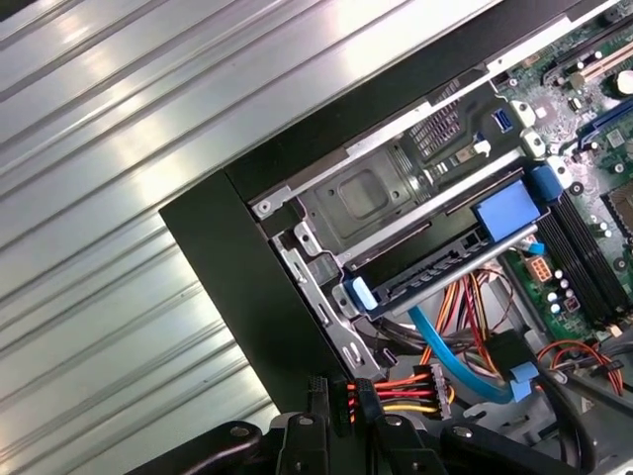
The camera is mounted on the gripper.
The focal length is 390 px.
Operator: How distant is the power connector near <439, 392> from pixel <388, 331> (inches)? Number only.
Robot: 4.1
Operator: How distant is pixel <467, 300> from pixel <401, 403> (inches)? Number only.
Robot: 5.2
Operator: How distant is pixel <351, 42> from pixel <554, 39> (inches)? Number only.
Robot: 8.0
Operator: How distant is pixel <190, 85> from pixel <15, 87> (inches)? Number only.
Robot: 6.2
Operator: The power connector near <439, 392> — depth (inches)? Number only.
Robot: 6.8
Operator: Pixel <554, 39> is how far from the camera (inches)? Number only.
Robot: 7.1
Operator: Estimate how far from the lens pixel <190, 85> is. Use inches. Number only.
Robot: 13.7
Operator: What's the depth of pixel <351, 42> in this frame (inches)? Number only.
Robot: 13.7
